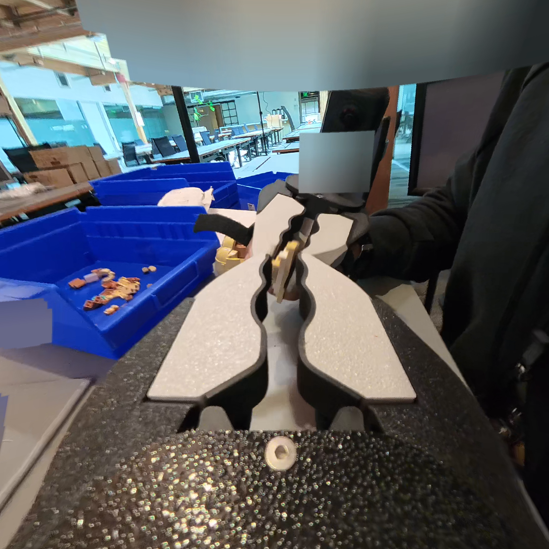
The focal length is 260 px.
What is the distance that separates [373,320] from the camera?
3.29 inches

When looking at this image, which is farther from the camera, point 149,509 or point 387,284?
point 387,284

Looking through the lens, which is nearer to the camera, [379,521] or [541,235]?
[379,521]

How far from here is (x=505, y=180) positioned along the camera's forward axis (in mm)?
199

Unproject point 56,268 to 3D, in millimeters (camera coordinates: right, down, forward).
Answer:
(-367, -9, 452)

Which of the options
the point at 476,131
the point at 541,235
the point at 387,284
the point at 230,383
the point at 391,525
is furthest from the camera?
the point at 476,131

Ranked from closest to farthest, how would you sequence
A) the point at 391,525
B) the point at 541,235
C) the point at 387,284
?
the point at 391,525
the point at 541,235
the point at 387,284

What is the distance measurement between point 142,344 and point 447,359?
0.811ft

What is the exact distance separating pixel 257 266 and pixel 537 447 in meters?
0.19

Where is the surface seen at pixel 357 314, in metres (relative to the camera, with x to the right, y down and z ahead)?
(0.028, 0.014, 0.086)

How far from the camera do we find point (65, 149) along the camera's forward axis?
7.226ft

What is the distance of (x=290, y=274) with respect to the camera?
147mm

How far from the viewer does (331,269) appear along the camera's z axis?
11.0 cm

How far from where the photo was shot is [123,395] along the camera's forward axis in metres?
0.06

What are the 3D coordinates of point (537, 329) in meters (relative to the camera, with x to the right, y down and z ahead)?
(0.153, 0.032, 0.144)

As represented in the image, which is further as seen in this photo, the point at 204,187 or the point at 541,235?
the point at 204,187

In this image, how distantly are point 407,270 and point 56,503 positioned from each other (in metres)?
0.35

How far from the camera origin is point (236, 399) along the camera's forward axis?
6.9 centimetres

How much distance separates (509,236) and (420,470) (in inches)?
8.25

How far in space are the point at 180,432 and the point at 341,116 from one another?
0.23 meters

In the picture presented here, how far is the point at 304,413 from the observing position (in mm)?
199

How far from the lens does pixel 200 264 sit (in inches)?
14.06

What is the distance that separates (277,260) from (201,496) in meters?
0.12
